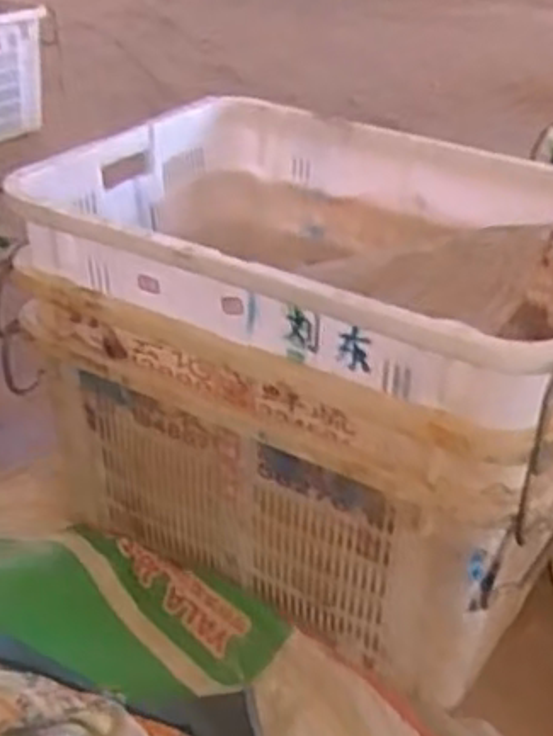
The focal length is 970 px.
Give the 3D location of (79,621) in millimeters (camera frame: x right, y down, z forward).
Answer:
(-251, 322, 1199)

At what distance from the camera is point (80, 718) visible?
3.206 feet

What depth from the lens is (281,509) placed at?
3.592 feet

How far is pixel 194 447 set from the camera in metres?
1.127

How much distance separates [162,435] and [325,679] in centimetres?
34.8

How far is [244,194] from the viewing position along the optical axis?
1.471m

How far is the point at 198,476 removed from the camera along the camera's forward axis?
3.786 feet

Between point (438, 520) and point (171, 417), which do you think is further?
point (171, 417)

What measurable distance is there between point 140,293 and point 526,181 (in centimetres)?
52.5

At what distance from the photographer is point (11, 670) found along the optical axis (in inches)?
39.86

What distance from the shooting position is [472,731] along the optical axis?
105.6 centimetres

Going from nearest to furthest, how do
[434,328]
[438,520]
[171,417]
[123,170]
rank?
[434,328], [438,520], [171,417], [123,170]

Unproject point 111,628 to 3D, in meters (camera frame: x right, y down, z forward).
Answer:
(-0.209, 0.330, 1.197)

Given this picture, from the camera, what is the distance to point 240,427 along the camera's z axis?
3.469 ft

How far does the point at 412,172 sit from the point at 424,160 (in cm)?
2.3

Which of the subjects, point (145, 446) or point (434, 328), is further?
point (145, 446)

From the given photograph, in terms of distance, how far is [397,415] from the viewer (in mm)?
932

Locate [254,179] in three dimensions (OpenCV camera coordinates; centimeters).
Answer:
(-3.4, -27.7, 146.1)

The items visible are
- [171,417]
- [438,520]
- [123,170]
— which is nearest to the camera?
[438,520]

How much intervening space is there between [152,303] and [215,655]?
17.38 inches

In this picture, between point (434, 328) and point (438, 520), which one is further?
point (438, 520)

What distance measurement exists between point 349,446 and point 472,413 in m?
0.146

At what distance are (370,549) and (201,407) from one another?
0.244 m
